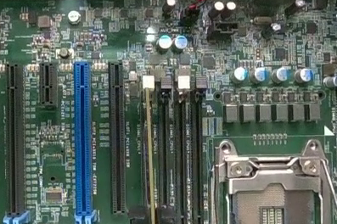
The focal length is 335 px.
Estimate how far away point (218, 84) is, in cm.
21.1
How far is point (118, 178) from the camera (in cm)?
20.3
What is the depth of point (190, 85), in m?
0.21
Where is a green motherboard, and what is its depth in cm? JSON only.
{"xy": [267, 74], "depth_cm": 21.2}
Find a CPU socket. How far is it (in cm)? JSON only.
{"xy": [272, 210], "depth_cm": 20.8}
